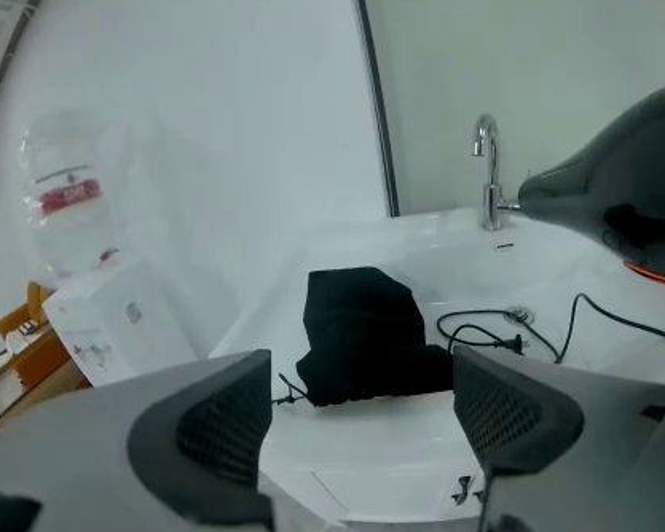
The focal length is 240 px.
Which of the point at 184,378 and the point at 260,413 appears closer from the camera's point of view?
the point at 184,378

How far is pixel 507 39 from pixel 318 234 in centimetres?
82.4

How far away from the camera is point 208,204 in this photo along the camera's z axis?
0.703 meters

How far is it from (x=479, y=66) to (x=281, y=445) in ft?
2.985

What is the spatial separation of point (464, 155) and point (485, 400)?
0.733 meters

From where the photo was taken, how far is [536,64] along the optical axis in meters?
0.410

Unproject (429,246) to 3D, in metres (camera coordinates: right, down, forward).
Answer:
(0.220, -0.042, 0.516)

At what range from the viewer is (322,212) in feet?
2.051

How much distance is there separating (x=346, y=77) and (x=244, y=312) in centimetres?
54.4

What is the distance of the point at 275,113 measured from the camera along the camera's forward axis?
21.01 inches

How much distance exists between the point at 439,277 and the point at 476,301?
10.3 cm

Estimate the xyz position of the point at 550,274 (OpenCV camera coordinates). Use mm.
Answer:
(514, 38, 441)

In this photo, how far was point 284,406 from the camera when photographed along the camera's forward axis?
236 mm

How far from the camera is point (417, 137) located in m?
0.610

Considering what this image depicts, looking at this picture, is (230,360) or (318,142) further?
(318,142)

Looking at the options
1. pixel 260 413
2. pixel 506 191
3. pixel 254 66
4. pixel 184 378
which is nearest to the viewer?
pixel 184 378

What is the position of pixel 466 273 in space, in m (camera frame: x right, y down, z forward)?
(0.299, 0.022, 0.493)

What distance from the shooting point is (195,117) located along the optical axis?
0.585 m

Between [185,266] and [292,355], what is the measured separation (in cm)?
73.1

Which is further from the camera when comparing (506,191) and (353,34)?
(506,191)

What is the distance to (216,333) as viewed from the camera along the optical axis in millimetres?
977

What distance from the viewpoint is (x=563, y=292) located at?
41.9 cm

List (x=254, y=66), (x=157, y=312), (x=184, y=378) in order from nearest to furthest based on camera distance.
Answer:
(x=184, y=378) < (x=254, y=66) < (x=157, y=312)
